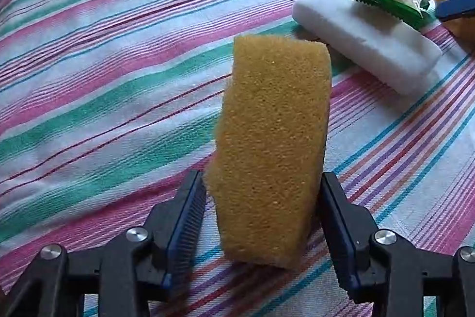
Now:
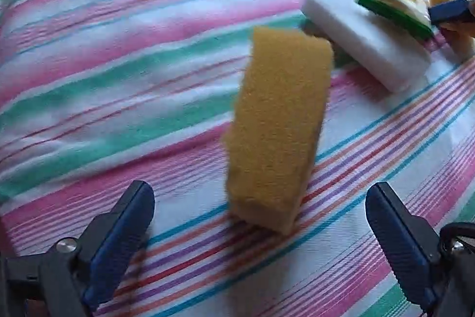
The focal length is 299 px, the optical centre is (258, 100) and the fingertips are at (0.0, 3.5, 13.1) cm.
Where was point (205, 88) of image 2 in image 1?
[193, 111]
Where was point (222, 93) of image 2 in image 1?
[212, 116]
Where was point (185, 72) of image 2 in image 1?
[172, 96]
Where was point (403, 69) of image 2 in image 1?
[410, 66]
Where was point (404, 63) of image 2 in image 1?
[410, 60]
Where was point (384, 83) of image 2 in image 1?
[391, 85]
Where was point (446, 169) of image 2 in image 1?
[470, 171]
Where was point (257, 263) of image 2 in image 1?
[264, 306]
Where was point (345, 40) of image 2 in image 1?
[342, 42]
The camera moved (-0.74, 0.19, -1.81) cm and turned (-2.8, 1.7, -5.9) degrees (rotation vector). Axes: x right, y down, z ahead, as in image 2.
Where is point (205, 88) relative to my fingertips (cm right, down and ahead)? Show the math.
Same point in image 1: (193, 111)
Lens distortion: small
Corrected for the turn = (193, 111) rotated by (2.8, -1.7, 5.9) degrees = (184, 89)
Shift in x = 184 - 205 = -21 px
Pixels from centre = 184 - 258 = -74 px
Depth = (focal length * move right - pixels from centre * move ahead) / shift = (299 * (-0.74) - (-74) * (-1.81)) / (-21) = (-221.26 - 133.94) / (-21) = -355.2 / (-21) = 16.9 cm
Right of the camera = (x - centre x) * depth / focal length = (205 - 258) * 16.9 / 299 = -3.0 cm
Down from the camera = (y - centre y) * depth / focal length = (88 - 100) * 16.9 / 299 = -0.7 cm
Offset = (right, down, depth) - fingertips = (-3.0, -0.7, 16.9) - (0.0, 3.5, 13.1) = (-3.0, -4.2, 3.8) cm
Between the fingers? no
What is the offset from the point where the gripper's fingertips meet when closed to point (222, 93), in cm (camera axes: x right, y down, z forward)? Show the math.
Same point in image 1: (212, 116)
Lens distortion: small
Corrected for the turn = (212, 116) rotated by (2.8, -1.7, 5.9) degrees = (202, 96)
Shift in x = 202 - 222 = -20 px
Pixels from centre = 202 - 258 = -56 px
Depth = (focal length * move right - pixels from centre * move ahead) / shift = (299 * (-0.74) - (-56) * (-1.81)) / (-20) = (-221.26 - 101.36) / (-20) = -322.62 / (-20) = 16.1 cm
Right of the camera = (x - centre x) * depth / focal length = (222 - 258) * 16.1 / 299 = -1.9 cm
Down from the camera = (y - centre y) * depth / focal length = (93 - 100) * 16.1 / 299 = -0.4 cm
Offset = (right, down, depth) - fingertips = (-1.9, -0.4, 16.1) - (0.0, 3.5, 13.1) = (-1.9, -3.9, 3.0) cm
Between the fingers? no
